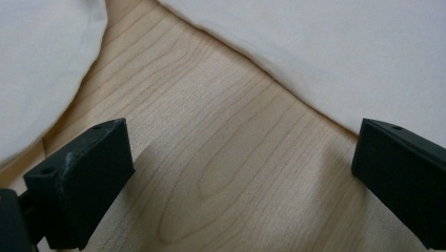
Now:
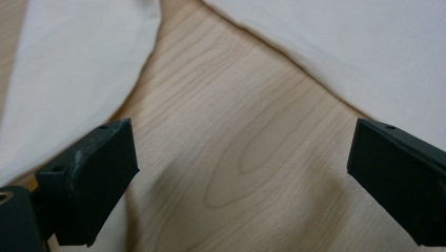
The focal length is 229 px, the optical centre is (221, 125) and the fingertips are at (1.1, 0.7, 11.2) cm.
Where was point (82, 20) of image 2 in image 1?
[12, 22]
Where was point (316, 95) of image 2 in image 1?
[283, 102]
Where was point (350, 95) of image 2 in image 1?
[320, 101]
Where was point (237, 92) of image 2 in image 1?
[196, 103]
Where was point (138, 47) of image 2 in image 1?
[80, 54]
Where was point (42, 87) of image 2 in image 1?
out of view
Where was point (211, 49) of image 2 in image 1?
[167, 54]
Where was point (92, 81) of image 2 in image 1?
[21, 95]
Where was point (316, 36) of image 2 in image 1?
[281, 37]
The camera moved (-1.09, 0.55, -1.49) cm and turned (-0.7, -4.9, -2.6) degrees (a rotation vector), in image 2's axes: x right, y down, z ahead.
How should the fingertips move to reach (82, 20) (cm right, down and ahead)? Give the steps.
In image 1: (12, 22)
Lens distortion: small
Corrected for the turn = (12, 22) rotated by (0.7, 4.9, 2.6) degrees = (49, 17)
Parallax in x = 49 - 82 = -33 px
Pixels from centre = 49 - 221 = -172 px
Depth = (focal length * move right - pixels from centre * move ahead) / parallax = (229 * (-1.09) - (-172) * (-1.49)) / (-33) = (-249.61 - 256.28) / (-33) = -505.89 / (-33) = 15.3 cm
Right of the camera = (x - centre x) * depth / focal length = (82 - 221) * 15.3 / 229 = -9.3 cm
Down from the camera = (y - centre y) * depth / focal length = (20 - 125) * 15.3 / 229 = -7.0 cm
Offset = (right, down, depth) - fingertips = (-9.3, -7.0, 15.3) - (1.1, 0.7, 11.2) = (-10.4, -7.7, 4.1) cm
Between the fingers? no
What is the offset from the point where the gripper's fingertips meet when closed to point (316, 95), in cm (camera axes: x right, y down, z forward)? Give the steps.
In image 1: (283, 102)
Lens distortion: small
Corrected for the turn = (283, 102) rotated by (0.7, 4.9, 2.6) degrees = (306, 102)
Parallax in x = 306 - 316 = -10 px
Pixels from centre = 306 - 221 = 85 px
Depth = (focal length * move right - pixels from centre * move ahead) / parallax = (229 * (-1.09) - 85 * (-1.49)) / (-10) = (-249.61 - (-126.65)) / (-10) = -122.96 / (-10) = 12.3 cm
Right of the camera = (x - centre x) * depth / focal length = (316 - 221) * 12.3 / 229 = 5.1 cm
Down from the camera = (y - centre y) * depth / focal length = (95 - 125) * 12.3 / 229 = -1.6 cm
Offset = (right, down, depth) - fingertips = (5.1, -1.6, 12.3) - (1.1, 0.7, 11.2) = (4.0, -2.3, 1.1) cm
Between the fingers? no
